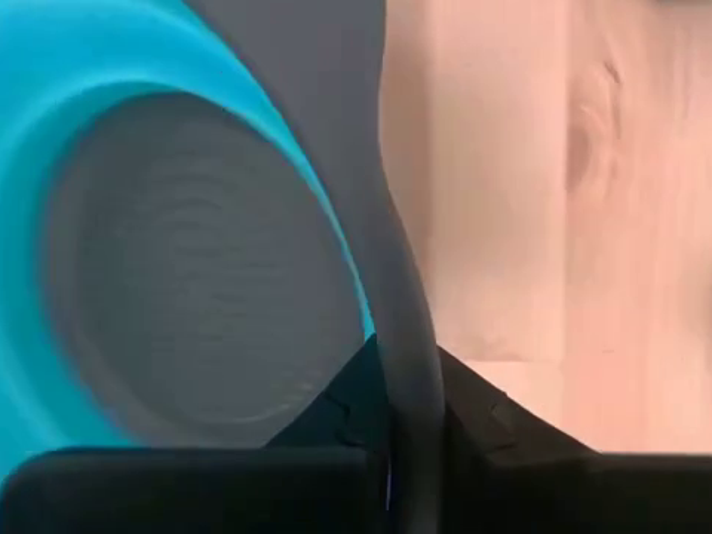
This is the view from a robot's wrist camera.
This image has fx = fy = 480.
camera-to-spot at pixel x=249, y=376 distance	0.172 metres
distant one of the spot at pixel x=92, y=427, the spot at pixel x=358, y=399	the spot at pixel x=92, y=427
the spot at pixel x=17, y=378 / the spot at pixel x=490, y=171 distance	0.180 metres
the spot at pixel x=605, y=325 depth	0.158 metres
sensor-to-spot at pixel x=17, y=378 distance	0.173 metres
